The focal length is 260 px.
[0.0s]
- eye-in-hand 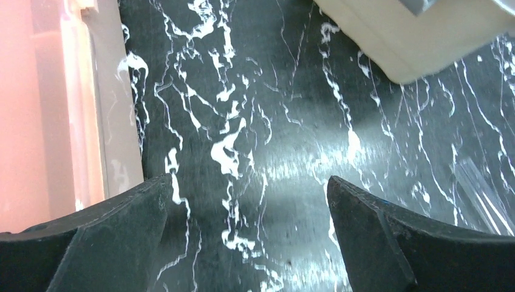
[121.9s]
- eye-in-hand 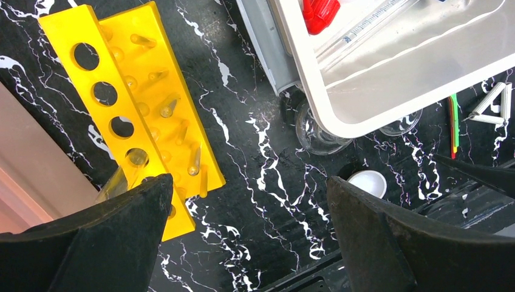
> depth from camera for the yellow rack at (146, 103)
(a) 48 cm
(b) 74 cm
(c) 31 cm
(c) 31 cm
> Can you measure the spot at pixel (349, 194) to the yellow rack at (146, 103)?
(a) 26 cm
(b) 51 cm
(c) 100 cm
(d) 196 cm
(a) 26 cm
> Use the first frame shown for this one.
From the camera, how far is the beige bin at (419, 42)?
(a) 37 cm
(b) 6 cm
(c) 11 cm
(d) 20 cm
(d) 20 cm
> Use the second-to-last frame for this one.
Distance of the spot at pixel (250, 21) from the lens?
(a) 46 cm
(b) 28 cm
(b) 28 cm
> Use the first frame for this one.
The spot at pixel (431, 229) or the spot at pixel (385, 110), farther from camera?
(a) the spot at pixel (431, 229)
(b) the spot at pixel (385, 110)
(b) the spot at pixel (385, 110)
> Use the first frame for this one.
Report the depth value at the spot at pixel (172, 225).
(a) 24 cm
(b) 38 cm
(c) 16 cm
(a) 24 cm
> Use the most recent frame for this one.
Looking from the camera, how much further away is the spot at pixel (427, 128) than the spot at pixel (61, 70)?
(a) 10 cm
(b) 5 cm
(a) 10 cm
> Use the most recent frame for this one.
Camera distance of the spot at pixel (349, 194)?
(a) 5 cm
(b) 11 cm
(b) 11 cm
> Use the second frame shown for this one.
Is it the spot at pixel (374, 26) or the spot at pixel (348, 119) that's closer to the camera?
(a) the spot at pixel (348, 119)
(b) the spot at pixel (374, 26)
(a) the spot at pixel (348, 119)
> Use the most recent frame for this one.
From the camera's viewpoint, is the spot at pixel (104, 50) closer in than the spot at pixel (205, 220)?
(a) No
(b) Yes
(b) Yes
